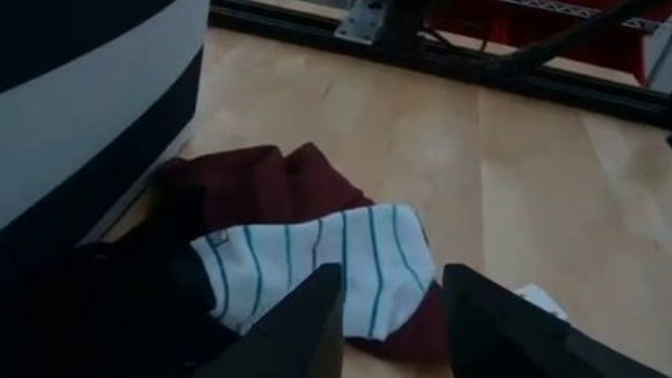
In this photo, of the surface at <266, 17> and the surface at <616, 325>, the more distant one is the surface at <266, 17>.
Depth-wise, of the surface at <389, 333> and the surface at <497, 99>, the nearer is the surface at <389, 333>.
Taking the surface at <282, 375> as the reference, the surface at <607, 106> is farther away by 0.548 m.
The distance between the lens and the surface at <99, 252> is 0.271 m.
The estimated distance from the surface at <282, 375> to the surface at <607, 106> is 0.655 m.
